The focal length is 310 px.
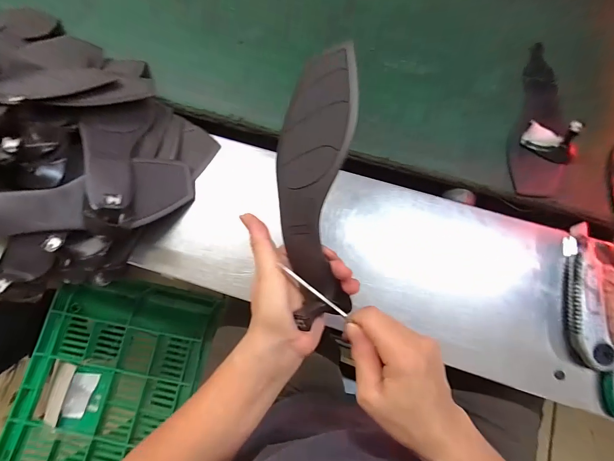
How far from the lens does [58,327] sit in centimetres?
58.7

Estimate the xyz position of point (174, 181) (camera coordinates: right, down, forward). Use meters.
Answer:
(-0.168, -0.062, 0.398)

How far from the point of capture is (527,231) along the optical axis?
1.276 ft

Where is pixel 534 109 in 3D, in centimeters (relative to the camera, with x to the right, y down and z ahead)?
(34.7, -18.5, 47.5)

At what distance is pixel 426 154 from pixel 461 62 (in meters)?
0.19

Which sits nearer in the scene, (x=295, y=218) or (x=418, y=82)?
(x=295, y=218)

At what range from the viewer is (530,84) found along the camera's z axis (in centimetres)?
48.4

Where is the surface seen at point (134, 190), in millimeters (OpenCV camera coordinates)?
(-204, -48, 370)

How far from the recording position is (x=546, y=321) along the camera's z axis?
36.7 centimetres

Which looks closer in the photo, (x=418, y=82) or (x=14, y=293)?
(x=14, y=293)

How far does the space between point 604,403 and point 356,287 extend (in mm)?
336

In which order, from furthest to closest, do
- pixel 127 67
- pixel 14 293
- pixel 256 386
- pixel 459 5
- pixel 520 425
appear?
pixel 459 5 > pixel 127 67 > pixel 520 425 > pixel 14 293 > pixel 256 386

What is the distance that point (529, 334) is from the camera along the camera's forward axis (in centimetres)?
36.7

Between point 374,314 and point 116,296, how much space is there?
1.920 ft

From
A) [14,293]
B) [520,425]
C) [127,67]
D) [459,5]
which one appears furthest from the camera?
[459,5]

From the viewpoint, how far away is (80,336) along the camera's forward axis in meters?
0.61

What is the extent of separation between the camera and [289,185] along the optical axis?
0.889 feet

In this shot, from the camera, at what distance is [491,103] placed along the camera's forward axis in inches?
18.50

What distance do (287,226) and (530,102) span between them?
1.506ft

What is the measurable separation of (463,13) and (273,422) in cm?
65.2

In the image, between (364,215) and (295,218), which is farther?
(364,215)

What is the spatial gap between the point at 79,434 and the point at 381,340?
2.011 feet

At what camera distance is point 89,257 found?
33.9 centimetres
